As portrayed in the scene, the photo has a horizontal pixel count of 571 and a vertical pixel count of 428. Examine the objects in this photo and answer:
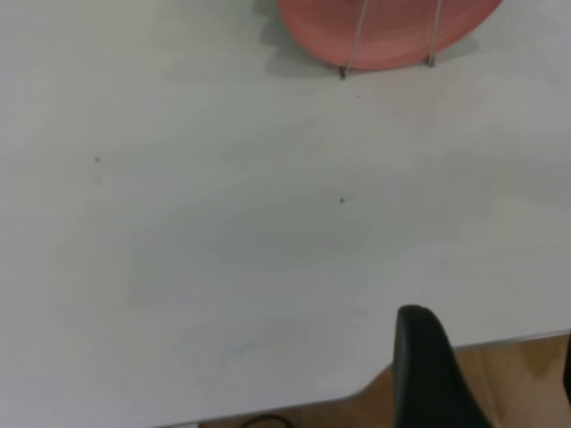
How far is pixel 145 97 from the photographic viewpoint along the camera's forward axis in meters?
0.504

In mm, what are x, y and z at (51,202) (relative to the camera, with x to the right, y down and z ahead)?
(-202, -15, 463)

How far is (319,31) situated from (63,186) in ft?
0.846

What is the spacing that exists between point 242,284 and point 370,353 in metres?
0.112

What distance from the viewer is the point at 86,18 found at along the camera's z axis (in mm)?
541

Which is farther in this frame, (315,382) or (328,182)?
(328,182)

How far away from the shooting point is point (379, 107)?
495mm

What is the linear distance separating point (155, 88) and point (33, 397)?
0.279m

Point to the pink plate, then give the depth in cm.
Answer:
(383, 31), 49.8 cm

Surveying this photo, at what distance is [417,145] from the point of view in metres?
0.479

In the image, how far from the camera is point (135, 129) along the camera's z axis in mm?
490

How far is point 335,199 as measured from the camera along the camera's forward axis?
0.460 meters

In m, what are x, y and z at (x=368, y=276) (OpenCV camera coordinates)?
(0.061, 0.045, 0.433)

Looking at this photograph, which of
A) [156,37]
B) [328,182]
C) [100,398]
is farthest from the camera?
[156,37]

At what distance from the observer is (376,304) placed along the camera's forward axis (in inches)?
16.70

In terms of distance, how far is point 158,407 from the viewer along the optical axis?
1.303ft

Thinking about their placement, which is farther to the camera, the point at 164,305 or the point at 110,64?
the point at 110,64

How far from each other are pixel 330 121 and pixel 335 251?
124mm
